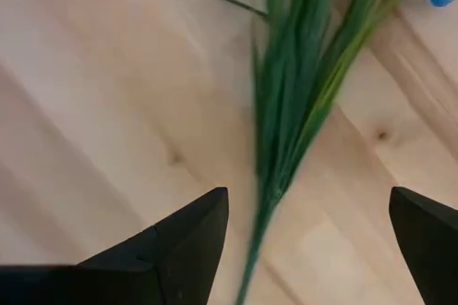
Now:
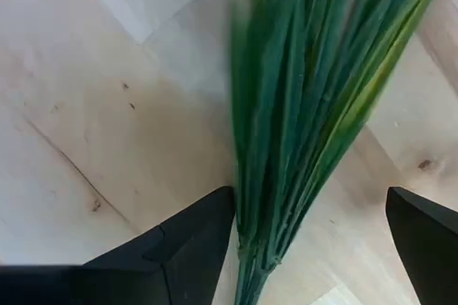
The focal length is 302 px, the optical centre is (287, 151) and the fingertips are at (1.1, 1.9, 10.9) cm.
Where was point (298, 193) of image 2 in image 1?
[291, 152]
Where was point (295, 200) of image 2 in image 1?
[290, 156]
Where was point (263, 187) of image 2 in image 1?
[271, 148]
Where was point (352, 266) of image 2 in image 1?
[336, 207]
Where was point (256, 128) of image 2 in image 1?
[270, 110]
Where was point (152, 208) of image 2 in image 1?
[208, 163]
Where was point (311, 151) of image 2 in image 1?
[299, 125]
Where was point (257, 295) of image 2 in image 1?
[269, 216]
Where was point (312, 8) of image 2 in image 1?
[301, 46]
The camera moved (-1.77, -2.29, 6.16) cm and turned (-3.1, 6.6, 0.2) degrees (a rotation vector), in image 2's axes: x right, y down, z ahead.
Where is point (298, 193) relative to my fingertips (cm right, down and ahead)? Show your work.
Same point in image 1: (291, 152)
Lens distortion: small
With the camera's turn undone = (291, 152) rotated by (3.1, -6.6, -0.2) degrees = (256, 136)
Disparity in y = 136 - 193 = -57 px
Pixels from centre = 136 - 151 = -15 px
Depth = (focal length * move down - pixels from centre * move ahead) / disparity = (302 * (-2.29) - (-15) * 6.16) / (-57) = (-691.58 - (-92.4)) / (-57) = -599.18 / (-57) = 10.5 cm
Right of the camera = (x - centre x) * depth / focal length = (298 - 287) * 10.5 / 302 = 0.4 cm
Down from the camera = (y - centre y) * depth / focal length = (193 - 151) * 10.5 / 302 = 1.5 cm
Offset = (right, down, depth) - fingertips = (0.4, 1.5, 10.5) - (1.1, 1.9, 10.9) = (-0.7, -0.4, -0.4) cm
Between the fingers? yes
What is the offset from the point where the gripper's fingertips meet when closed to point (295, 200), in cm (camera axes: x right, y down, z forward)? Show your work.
Same point in image 1: (290, 156)
Lens distortion: small
With the camera's turn undone = (290, 156) rotated by (3.1, -6.6, -0.2) degrees = (255, 140)
Disparity in y = 140 - 200 = -60 px
Pixels from centre = 140 - 151 = -11 px
Depth = (focal length * move down - pixels from centre * move ahead) / disparity = (302 * (-2.29) - (-11) * 6.16) / (-60) = (-691.58 - (-67.76)) / (-60) = -623.82 / (-60) = 10.4 cm
Right of the camera = (x - centre x) * depth / focal length = (295 - 287) * 10.4 / 302 = 0.3 cm
Down from the camera = (y - centre y) * depth / focal length = (200 - 151) * 10.4 / 302 = 1.7 cm
Offset = (right, down, depth) - fingertips = (0.3, 1.7, 10.4) - (1.1, 1.9, 10.9) = (-0.8, -0.2, -0.5) cm
Between the fingers? yes
